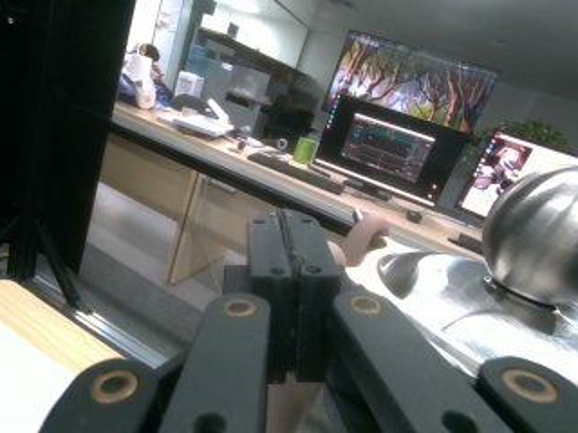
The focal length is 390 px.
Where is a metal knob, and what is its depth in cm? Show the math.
Location: (557, 235)
Endpoints: (554, 168), (554, 304)
Apparent span = 304 - 168 = 136 px
Physical span ≈ 3.4 cm
Distance from the camera = focal length · physical span / apparent span = 390 · 3.4 / 136 = 9.8 cm
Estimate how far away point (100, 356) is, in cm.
57.5
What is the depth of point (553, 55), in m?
3.770
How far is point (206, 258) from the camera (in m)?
2.130
